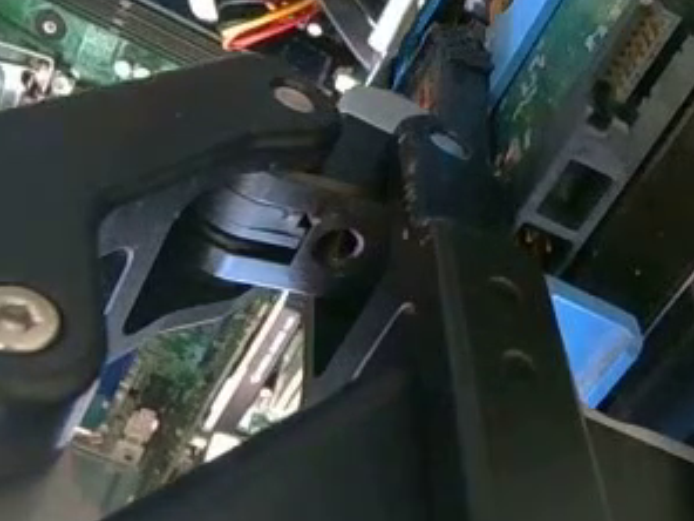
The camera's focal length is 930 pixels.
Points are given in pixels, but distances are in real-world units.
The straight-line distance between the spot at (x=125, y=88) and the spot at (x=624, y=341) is 68 mm.
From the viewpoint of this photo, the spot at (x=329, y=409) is 78 mm away.
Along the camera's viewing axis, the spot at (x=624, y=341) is 119 mm out.
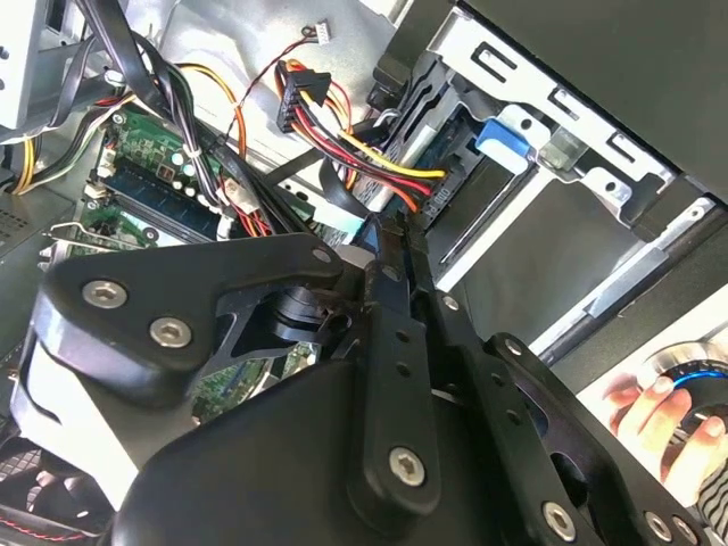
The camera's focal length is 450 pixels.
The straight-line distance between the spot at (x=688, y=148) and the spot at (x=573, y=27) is 47 mm.
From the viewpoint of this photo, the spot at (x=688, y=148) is 121 mm away.
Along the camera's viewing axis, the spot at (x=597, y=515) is 84 mm out.
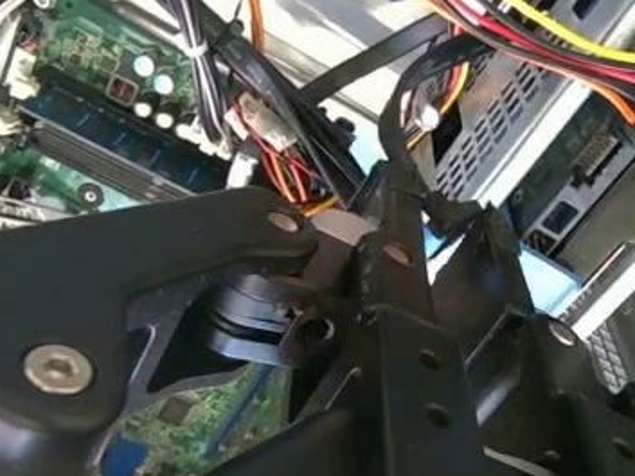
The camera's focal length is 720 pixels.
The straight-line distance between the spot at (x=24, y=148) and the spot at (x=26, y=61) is 35 mm.
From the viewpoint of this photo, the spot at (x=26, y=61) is 295 mm away.
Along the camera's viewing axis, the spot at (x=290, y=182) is 259 mm out.
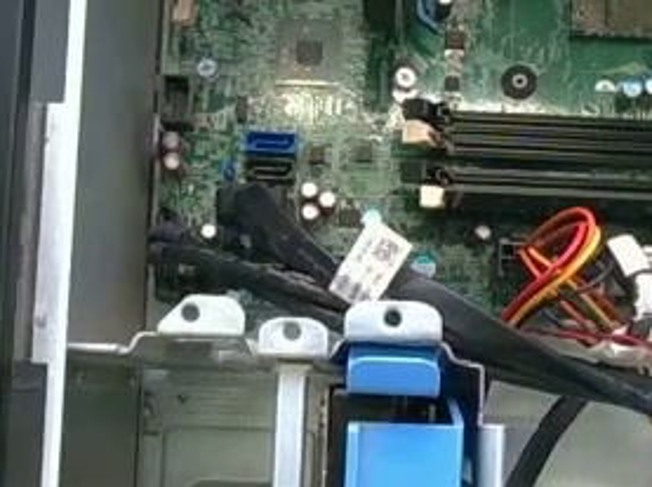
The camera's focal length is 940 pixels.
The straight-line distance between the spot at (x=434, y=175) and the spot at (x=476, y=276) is 37 mm.
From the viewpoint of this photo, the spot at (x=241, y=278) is 257 mm away.
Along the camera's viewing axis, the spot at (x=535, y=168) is 307 mm out.
